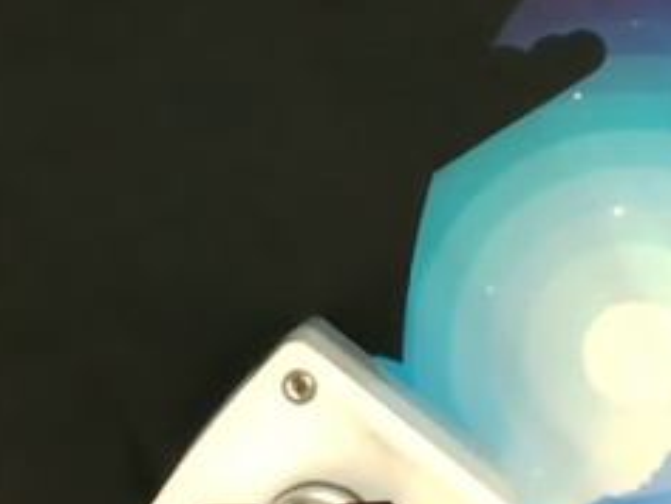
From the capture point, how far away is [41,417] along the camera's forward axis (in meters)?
0.377

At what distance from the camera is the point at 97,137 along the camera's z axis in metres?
0.373

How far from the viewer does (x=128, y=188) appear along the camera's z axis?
37.3cm

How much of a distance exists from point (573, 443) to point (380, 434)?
92mm

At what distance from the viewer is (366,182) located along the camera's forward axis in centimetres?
37.0

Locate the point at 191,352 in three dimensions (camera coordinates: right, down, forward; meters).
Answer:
(-0.042, 0.029, 0.374)

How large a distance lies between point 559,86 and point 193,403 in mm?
140

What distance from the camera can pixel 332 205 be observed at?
0.371 metres

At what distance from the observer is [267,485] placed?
301 mm

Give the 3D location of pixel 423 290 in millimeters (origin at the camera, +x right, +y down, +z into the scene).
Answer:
(25, 11, 371)

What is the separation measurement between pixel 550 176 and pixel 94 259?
13.5cm

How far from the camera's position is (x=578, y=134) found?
0.367m

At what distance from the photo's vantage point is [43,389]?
376 mm

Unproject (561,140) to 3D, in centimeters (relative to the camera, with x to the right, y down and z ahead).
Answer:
(6.5, -3.2, 36.8)

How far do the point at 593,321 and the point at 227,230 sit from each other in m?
0.108

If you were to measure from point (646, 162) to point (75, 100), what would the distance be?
0.167 metres

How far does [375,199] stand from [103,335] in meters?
0.089

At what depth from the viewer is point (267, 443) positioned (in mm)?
301
